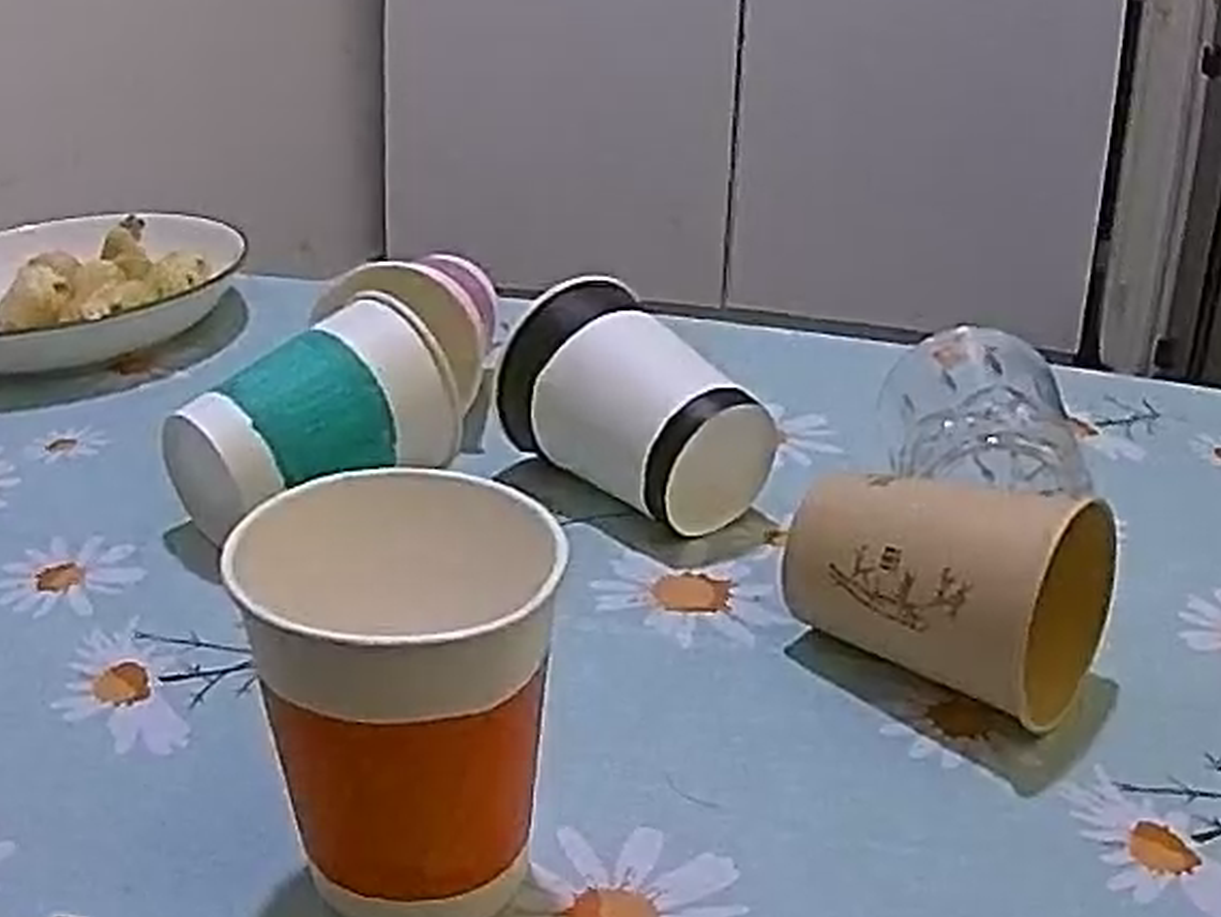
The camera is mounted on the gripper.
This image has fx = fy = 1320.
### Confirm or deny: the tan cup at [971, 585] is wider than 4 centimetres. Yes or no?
Yes

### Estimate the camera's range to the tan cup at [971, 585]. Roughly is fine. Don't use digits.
Thirty-six centimetres

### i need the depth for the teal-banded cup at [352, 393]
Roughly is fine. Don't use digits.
Forty-five centimetres

